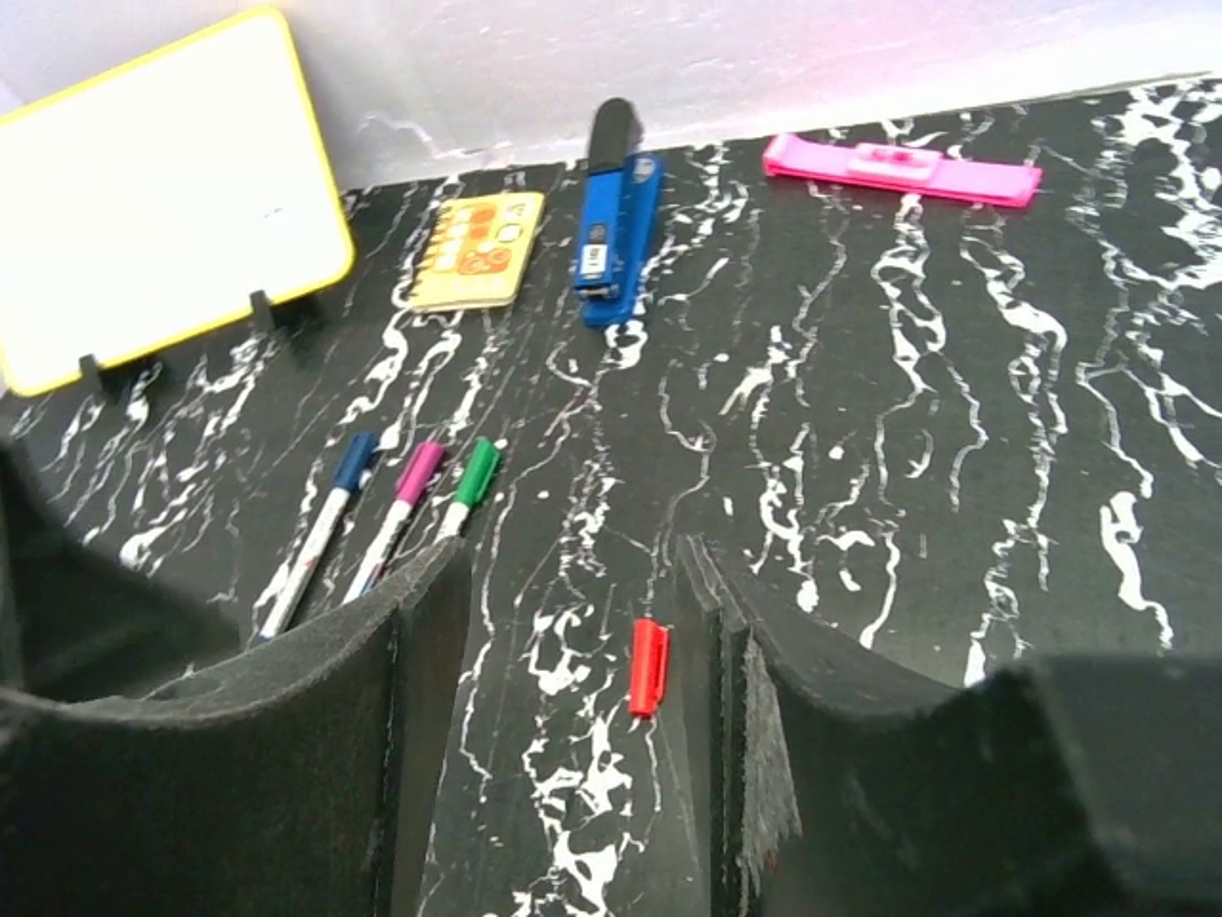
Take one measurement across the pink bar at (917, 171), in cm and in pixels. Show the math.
Real size: about 15.8 cm
Opposite edges: (766, 151), (1035, 187)
Apparent size = sqrt((1035 - 766)^2 + (187 - 151)^2) = 271 px
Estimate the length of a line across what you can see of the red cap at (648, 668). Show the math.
Real size: about 4.0 cm
Opposite edges: (645, 716), (652, 622)
Apparent size = sqrt((652 - 645)^2 + (716 - 622)^2) = 94 px
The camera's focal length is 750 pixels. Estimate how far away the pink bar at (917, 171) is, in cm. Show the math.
Depth = focal length * real size / apparent size = 750 * 15.8 / 271 = 43.7 cm
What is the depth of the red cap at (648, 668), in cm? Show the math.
Depth = focal length * real size / apparent size = 750 * 4.0 / 94 = 31.9 cm
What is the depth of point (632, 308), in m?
0.46
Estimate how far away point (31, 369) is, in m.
0.57
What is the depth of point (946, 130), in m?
0.46
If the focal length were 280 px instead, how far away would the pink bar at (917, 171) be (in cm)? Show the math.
Depth = focal length * real size / apparent size = 280 * 15.8 / 271 = 16.3 cm
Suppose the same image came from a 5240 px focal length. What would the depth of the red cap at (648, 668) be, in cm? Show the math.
Depth = focal length * real size / apparent size = 5240 * 4.0 / 94 = 223.0 cm
